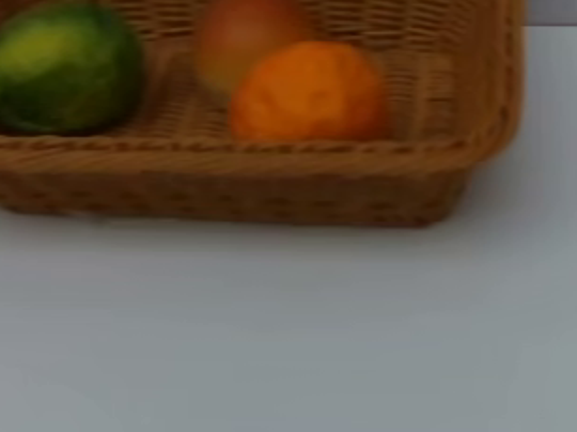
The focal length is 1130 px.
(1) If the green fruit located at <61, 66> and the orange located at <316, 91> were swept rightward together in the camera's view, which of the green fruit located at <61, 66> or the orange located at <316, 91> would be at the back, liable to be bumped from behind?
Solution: The green fruit
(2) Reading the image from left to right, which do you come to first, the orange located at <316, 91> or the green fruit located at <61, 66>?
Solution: The green fruit
